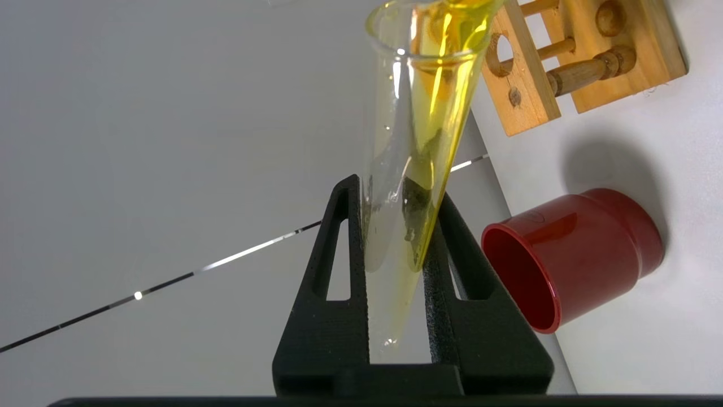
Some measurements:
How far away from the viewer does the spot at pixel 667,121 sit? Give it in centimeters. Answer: 20.7 cm
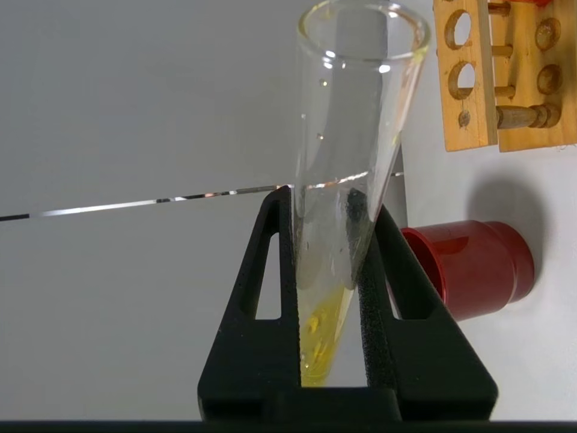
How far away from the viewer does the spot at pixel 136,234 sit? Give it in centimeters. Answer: 38.6 cm
